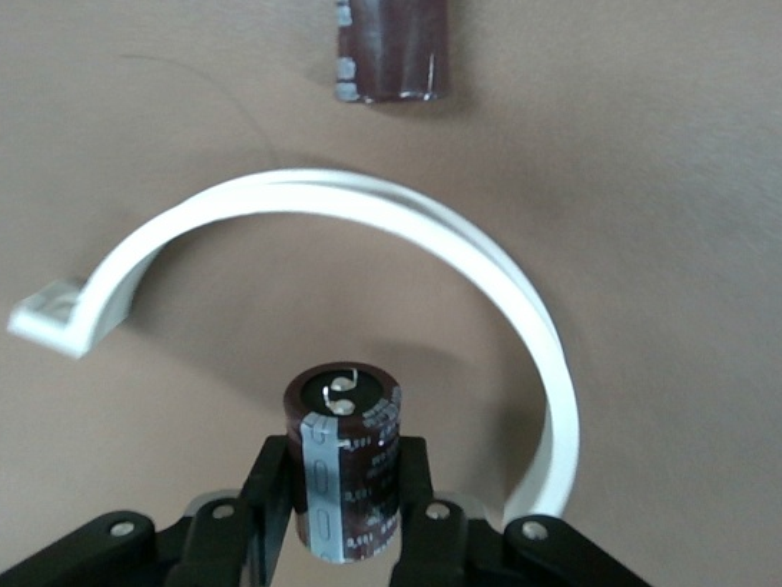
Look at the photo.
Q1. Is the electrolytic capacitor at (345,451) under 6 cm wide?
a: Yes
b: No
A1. a

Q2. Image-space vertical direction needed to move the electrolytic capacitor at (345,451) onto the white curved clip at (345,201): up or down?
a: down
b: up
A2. b

